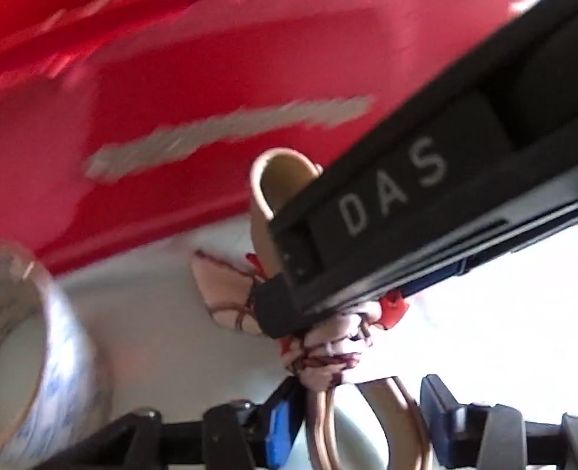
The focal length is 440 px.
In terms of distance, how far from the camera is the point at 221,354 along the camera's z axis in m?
0.191

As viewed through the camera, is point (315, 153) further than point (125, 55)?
Yes

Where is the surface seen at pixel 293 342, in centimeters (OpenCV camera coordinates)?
(0.1, 3.2, 13.0)

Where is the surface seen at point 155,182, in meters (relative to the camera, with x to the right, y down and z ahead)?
(-0.063, -0.025, 0.198)

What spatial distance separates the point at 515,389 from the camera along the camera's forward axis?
174 mm

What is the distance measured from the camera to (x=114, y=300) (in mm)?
209

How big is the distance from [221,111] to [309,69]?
0.040 meters

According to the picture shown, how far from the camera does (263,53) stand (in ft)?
0.531

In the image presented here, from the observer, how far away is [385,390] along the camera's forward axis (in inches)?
4.97

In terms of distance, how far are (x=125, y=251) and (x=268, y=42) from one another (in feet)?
0.428

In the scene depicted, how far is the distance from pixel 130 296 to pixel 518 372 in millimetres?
193

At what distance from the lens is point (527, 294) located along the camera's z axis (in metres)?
0.202

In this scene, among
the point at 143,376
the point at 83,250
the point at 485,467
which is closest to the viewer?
the point at 485,467

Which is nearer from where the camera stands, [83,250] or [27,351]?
[27,351]

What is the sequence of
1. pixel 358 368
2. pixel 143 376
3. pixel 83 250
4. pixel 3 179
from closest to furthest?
pixel 358 368, pixel 3 179, pixel 143 376, pixel 83 250

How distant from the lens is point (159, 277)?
0.215m

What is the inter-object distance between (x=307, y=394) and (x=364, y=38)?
0.141m

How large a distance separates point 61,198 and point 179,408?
107 millimetres

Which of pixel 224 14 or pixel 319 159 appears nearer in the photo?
pixel 224 14

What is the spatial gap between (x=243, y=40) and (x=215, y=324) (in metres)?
0.123

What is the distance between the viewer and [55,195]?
0.177 m

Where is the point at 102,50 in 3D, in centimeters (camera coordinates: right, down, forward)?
(-6.7, -6.4, 13.3)

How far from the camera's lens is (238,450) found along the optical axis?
0.258 ft
